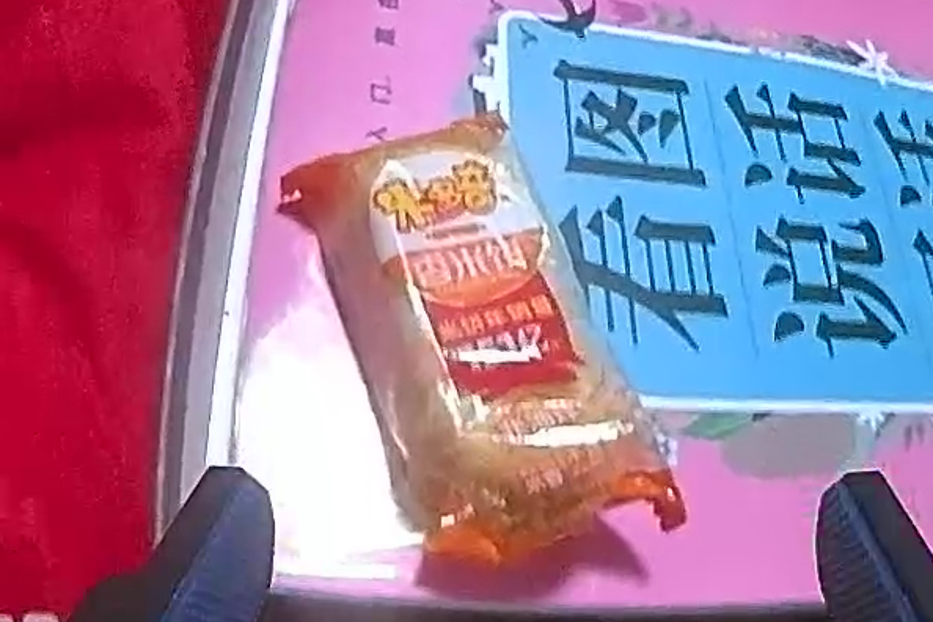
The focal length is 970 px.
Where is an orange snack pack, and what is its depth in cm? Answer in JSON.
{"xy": [508, 413], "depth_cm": 17.3}
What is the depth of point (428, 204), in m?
0.195
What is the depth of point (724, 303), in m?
0.231
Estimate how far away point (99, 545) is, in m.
0.155
